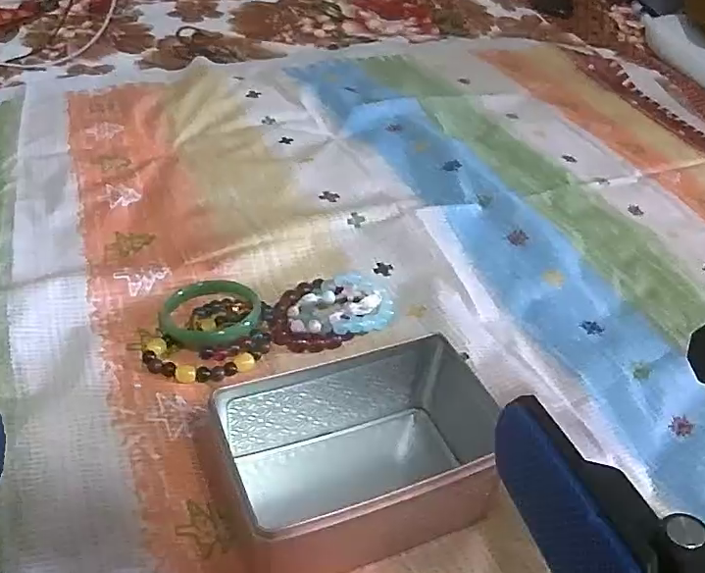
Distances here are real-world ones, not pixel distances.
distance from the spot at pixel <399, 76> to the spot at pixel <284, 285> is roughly 48 centimeters
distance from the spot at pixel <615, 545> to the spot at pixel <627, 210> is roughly 61 centimeters
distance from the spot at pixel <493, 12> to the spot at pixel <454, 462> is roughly 97 centimeters
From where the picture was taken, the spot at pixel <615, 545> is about 7 centimeters away.
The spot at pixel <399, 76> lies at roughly 83 centimeters from the camera.
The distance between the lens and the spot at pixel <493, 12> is 106 centimeters.
